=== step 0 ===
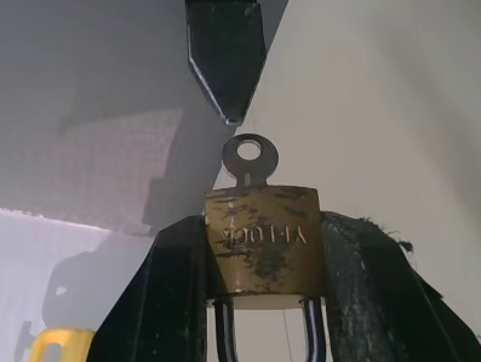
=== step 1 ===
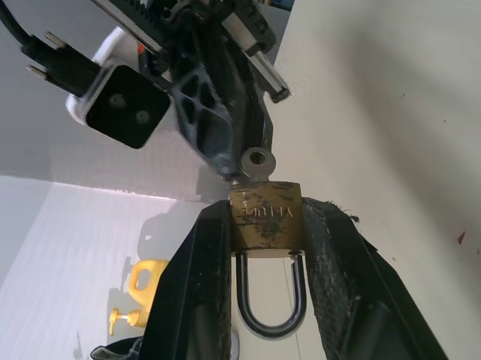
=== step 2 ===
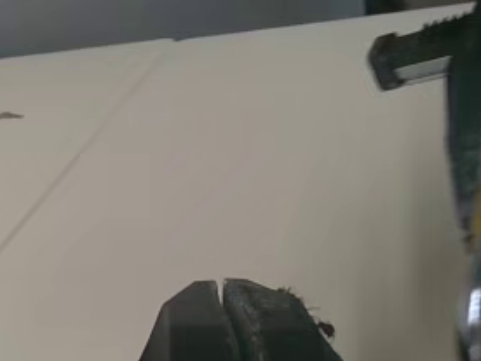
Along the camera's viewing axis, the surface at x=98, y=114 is fifty centimetres out.
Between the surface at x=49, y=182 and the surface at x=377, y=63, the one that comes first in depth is the surface at x=377, y=63.
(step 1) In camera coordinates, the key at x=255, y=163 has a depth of ten centimetres.
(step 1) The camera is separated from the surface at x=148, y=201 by eighty-four centimetres.
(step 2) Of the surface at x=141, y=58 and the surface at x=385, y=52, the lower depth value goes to the surface at x=385, y=52.
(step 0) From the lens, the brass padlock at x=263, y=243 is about nine centimetres away.
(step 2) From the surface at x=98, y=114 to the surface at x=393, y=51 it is thirty-six centimetres.
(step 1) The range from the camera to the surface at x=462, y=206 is fifteen centimetres.
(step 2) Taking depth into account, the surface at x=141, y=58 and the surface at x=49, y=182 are twenty-one centimetres apart.
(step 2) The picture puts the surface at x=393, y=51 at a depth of seventeen centimetres.
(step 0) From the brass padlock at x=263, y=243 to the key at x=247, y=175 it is two centimetres.
